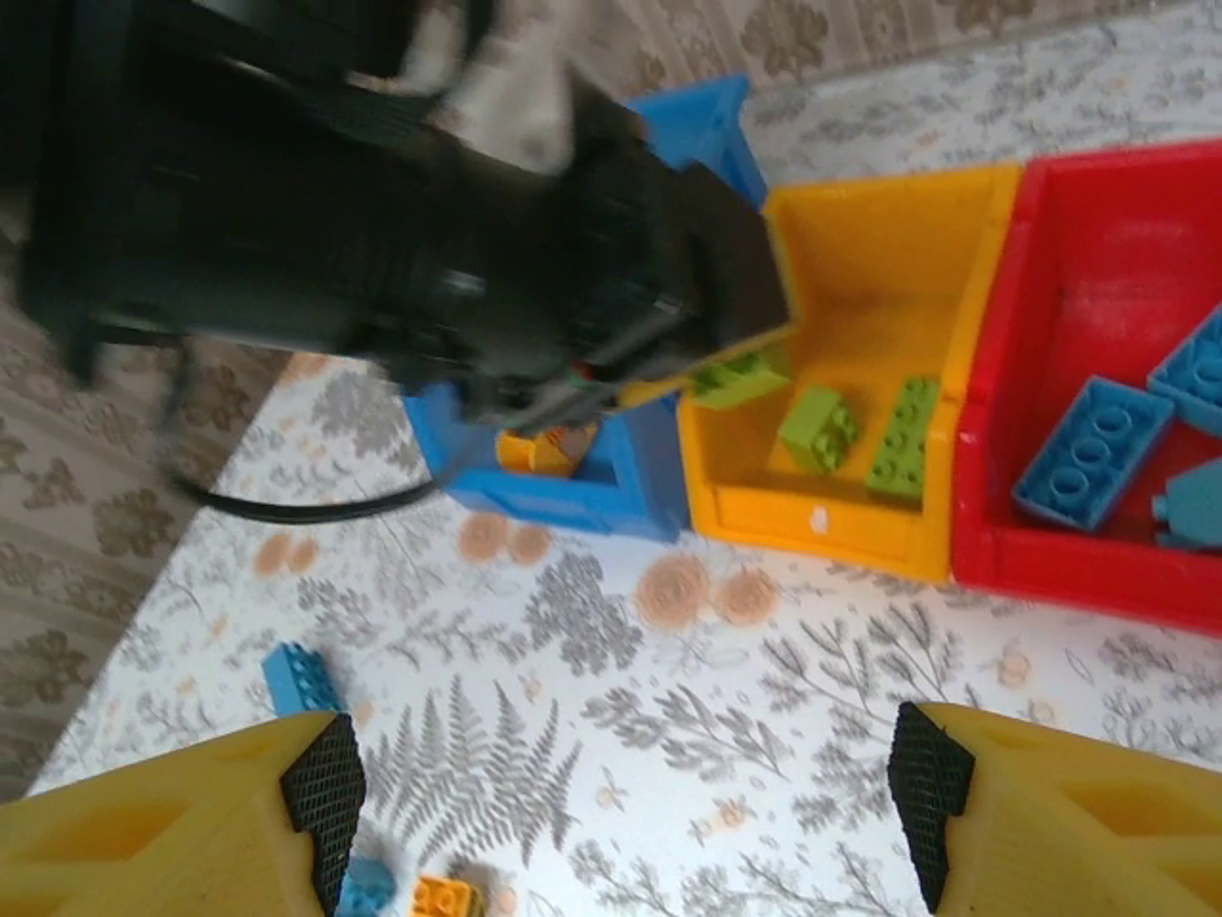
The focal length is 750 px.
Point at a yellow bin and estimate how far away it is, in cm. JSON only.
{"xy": [888, 258], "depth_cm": 38.5}
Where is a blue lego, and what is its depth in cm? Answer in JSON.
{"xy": [1114, 425], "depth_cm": 30.3}
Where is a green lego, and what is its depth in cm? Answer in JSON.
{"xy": [898, 476], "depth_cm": 34.6}
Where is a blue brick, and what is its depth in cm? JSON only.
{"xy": [298, 682], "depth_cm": 45.3}
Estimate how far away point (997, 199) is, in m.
0.315
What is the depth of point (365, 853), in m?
0.401
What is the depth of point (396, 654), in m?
0.465
